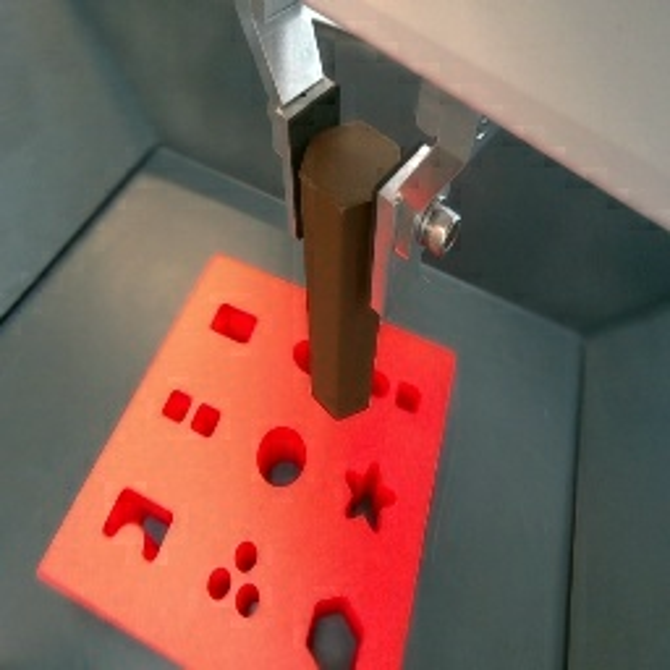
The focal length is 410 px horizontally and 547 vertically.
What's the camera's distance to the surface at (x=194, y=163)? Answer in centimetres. Roughly 51.4 cm
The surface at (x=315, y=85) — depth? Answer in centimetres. Roughly 13.1 cm
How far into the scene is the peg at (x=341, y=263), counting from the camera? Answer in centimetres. Roughly 13.0 cm
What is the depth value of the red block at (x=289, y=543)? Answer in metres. Roughly 0.270 m
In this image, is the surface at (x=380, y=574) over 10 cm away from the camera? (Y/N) Y
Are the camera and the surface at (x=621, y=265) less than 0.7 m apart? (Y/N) Y
